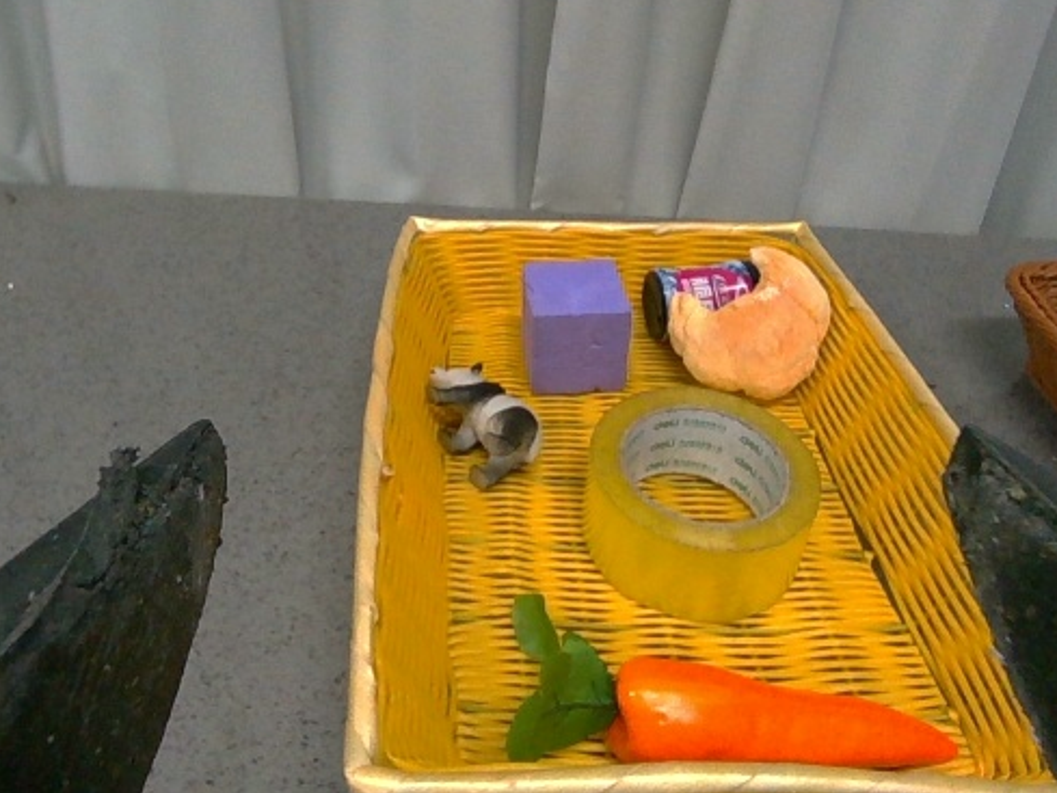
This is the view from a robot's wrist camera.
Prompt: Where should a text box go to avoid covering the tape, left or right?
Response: left

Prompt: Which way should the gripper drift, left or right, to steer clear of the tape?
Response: left

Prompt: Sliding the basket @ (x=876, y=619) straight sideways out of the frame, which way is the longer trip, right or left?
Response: left

